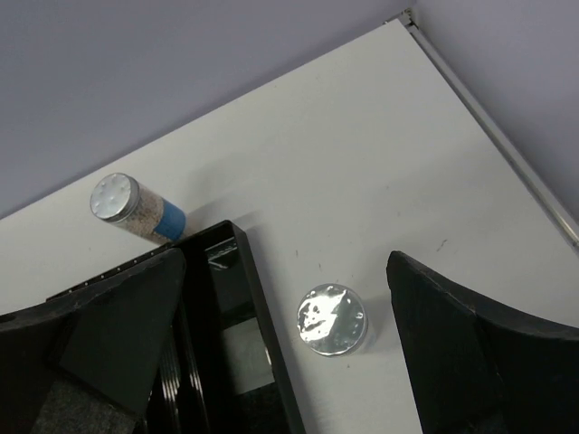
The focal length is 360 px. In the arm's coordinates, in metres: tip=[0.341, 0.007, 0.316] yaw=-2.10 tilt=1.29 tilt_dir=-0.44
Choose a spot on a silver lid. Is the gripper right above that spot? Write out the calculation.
Silver lid: at (332, 320)
Going straight down, the gripper lands at: (349, 310)
Offset right in the picture ≈ -0.014 m
Offset up in the picture ≈ -0.008 m
Picture right, in the arm's axes = (cos(yaw), sin(yaw)) = (cos(-2.10), sin(-2.10)) = (-0.505, -0.863)
Picture up, in the arm's axes = (-sin(yaw), cos(yaw)) = (0.863, -0.505)
Move = offset right · picture right + offset up · picture up = -0.014 · (-0.505, -0.863) + (-0.008) · (0.863, -0.505) = (0.000, 0.016) m
Goal = tip + move = (0.341, 0.007) + (0.000, 0.016) = (0.341, 0.023) m
Distance to move = √(0.000² + 0.016²) = 0.016 m
Lined up (within 0.02 m)? 0.016 < 0.02, so yes
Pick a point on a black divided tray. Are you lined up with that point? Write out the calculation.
Black divided tray: at (222, 380)
Going straight down, the gripper lands at: (349, 310)
Offset right in the picture ≈ -0.185 m
Offset up in the picture ≈ -0.058 m
Picture right, in the arm's axes = (cos(yaw), sin(yaw)) = (cos(-2.10), sin(-2.10)) = (-0.505, -0.863)
Picture up, in the arm's axes = (-sin(yaw), cos(yaw)) = (0.863, -0.505)
Move = offset right · picture right + offset up · picture up = -0.185 · (-0.505, -0.863) + (-0.058) · (0.863, -0.505) = (0.043, 0.189) m
Goal = tip + move = (0.341, 0.007) + (0.043, 0.189) = (0.384, 0.196) m
Distance to move = √(0.043² + 0.189²) = 0.194 m
Lined up (within 0.02 m)? 0.194 ≥ 0.02, so no
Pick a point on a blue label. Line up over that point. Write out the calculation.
Blue label: at (172, 225)
Going straight down, the gripper lands at: (349, 310)
Offset right in the picture ≈ -0.237 m
Offset up in the picture ≈ 0.126 m
Picture right, in the arm's axes = (cos(yaw), sin(yaw)) = (cos(-2.10), sin(-2.10)) = (-0.505, -0.863)
Picture up, in the arm's axes = (-sin(yaw), cos(yaw)) = (0.863, -0.505)
Move = offset right · picture right + offset up · picture up = -0.237 · (-0.505, -0.863) + 0.126 · (0.863, -0.505) = (0.228, 0.141) m
Goal = tip + move = (0.341, 0.007) + (0.228, 0.141) = (0.569, 0.148) m
Distance to move = √(0.228² + 0.141²) = 0.268 m
Lined up before moving (within 0.02 m)? 0.268 ≥ 0.02, so no
